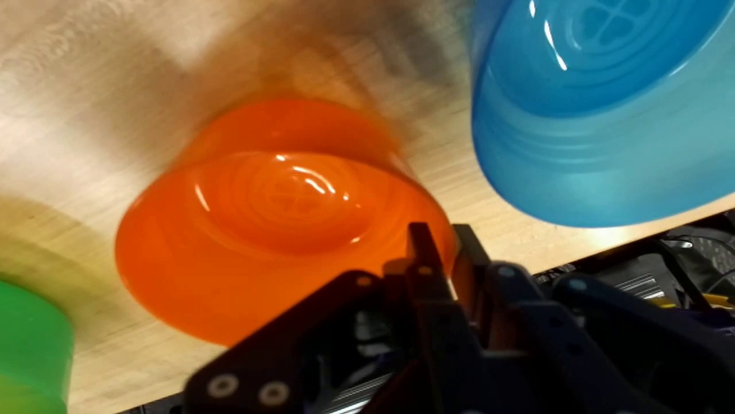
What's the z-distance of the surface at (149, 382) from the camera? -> 306mm
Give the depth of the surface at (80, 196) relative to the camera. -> 182mm
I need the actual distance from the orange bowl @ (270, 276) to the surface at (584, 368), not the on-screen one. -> 153mm
